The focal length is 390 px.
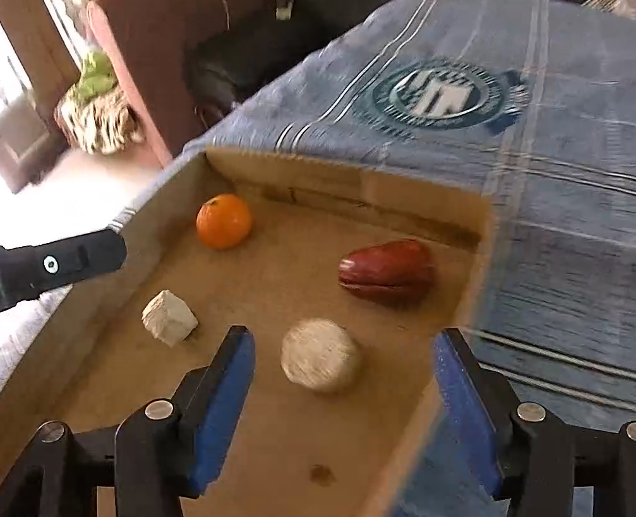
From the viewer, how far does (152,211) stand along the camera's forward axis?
24.2 cm

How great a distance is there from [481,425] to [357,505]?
8.9 cm

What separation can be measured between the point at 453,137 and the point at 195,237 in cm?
19.6

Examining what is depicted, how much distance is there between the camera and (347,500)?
13.6 centimetres

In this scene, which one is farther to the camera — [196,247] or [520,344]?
[196,247]

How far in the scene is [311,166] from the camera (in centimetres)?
22.0

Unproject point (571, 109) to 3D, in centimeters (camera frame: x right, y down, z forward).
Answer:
(20.4, -11.8, 24.7)

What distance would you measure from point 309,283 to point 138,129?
61.60 inches

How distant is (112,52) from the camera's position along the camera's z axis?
3.655 feet

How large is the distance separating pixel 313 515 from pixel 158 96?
147.5cm

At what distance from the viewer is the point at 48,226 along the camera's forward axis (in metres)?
1.851

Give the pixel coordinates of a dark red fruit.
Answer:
(388,279)

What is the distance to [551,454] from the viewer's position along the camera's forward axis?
5.9cm

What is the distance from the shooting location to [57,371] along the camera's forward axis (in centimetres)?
19.9

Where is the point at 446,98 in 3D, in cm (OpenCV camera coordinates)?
(10.7, -13.4, 29.3)

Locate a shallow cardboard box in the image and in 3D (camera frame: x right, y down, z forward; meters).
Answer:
[348,180], at (0.017, -0.043, 0.210)

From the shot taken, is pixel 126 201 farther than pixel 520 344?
Yes

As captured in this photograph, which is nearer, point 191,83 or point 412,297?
point 412,297

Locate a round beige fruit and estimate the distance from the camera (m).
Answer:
(321,355), 0.156 m

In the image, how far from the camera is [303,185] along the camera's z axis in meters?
0.233
